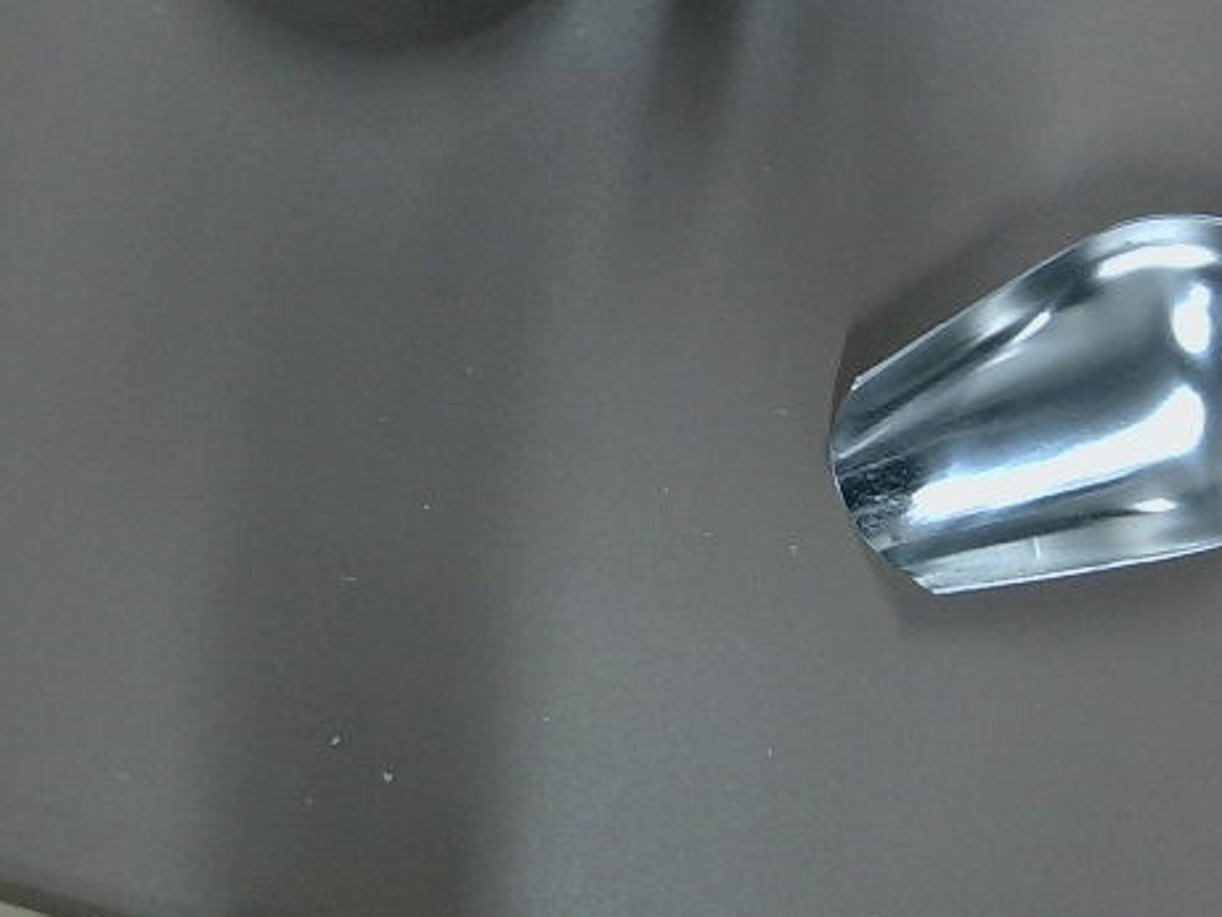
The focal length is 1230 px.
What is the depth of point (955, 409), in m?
0.365
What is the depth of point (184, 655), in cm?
37.3
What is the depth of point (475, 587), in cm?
37.8
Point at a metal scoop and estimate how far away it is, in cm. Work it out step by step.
Position in the image: (1143, 398)
Endpoints: (1155, 219), (1215, 545)
Size in the image = √((1215 - 1155)² + (545 - 219)²) = 331 px
Actual size ≈ 9.6 cm
Distance = focal length · actual size / size in the image = 1230 · 9.6 / 331 = 35.7 cm
